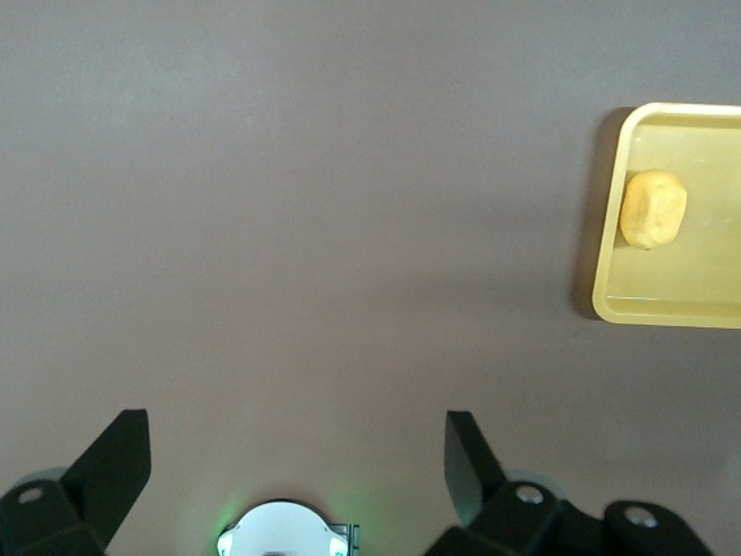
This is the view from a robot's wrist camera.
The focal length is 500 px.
Suppose the left side of the image were blacked out. Would the potato be hidden?
no
If I flick the potato sideways toward whichever left-or-right border of the image is closest, does it go left or right?
right
